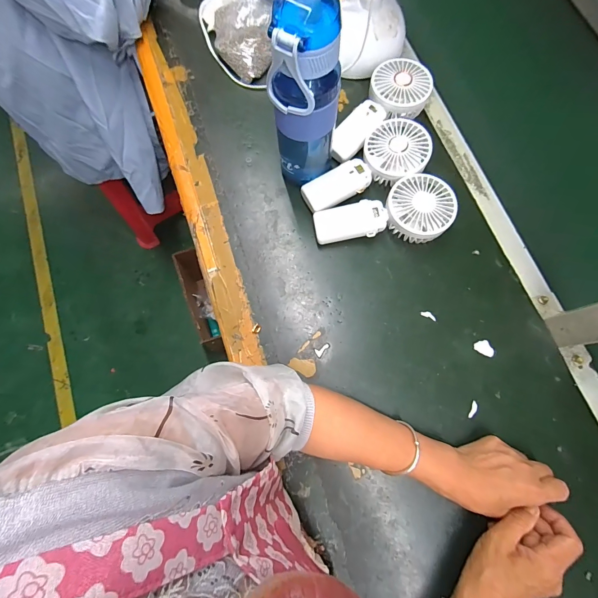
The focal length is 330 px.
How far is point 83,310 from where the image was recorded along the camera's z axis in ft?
3.78

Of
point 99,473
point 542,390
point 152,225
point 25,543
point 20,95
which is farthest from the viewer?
point 152,225

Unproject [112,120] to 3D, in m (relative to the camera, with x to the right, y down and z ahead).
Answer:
(-0.374, -0.360, 0.653)

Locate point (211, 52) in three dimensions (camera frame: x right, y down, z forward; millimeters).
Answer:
(-145, -408, 539)

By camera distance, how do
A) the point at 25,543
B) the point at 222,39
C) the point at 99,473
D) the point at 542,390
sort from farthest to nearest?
the point at 222,39 > the point at 542,390 > the point at 99,473 > the point at 25,543

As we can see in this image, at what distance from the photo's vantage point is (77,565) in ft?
0.47

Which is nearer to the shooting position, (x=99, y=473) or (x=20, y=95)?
(x=99, y=473)

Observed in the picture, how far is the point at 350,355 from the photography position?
0.41 m

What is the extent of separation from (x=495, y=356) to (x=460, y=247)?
0.497ft

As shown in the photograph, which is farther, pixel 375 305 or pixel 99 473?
pixel 375 305

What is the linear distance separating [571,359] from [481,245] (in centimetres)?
18.3

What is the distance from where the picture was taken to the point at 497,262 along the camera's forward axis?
0.44 metres

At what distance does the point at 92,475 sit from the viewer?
16.5cm

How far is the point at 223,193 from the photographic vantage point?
0.48m

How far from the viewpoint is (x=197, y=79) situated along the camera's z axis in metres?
0.53

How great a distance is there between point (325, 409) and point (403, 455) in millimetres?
93

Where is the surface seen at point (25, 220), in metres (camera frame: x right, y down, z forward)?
(-1.027, -0.295, 1.221)

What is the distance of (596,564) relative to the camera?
0.36 m

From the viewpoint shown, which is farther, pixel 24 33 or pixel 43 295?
pixel 43 295

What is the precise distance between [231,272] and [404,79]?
372 mm

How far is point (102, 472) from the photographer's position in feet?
0.55

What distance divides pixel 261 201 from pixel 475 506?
0.45 m

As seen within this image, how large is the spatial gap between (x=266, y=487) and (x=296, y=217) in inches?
13.27
